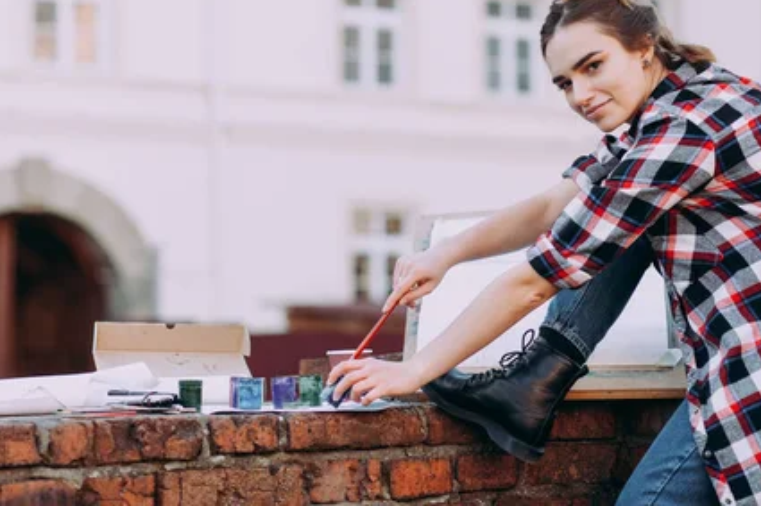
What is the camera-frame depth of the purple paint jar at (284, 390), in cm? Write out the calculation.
Edge pixels: (284, 375), (284, 409)
Real size parallel to the image plane ≈ 6.3 cm
Apparent size = 409 − 375 = 34 px
Focal length ≈ 2040 px
Distance = focal length × real size ÷ apparent size = 2040 × 6.3 ÷ 34 = 378.0 cm
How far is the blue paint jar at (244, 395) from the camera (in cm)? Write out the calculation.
Edge pixels: (229, 393), (264, 393)
Real size parallel to the image plane ≈ 6.4 cm
Apparent size = 264 − 229 = 35 px
Distance = focal length × real size ÷ apparent size = 2040 × 6.4 ÷ 35 = 373.0 cm
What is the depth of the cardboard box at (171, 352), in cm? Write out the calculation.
Edge pixels: (92, 347), (251, 350)
Real size parallel to the image plane ≈ 32.8 cm
Apparent size = √((251 − 92)² + (350 − 347)²) = 159 px
Distance = focal length × real size ÷ apparent size = 2040 × 32.8 ÷ 159 = 420.8 cm
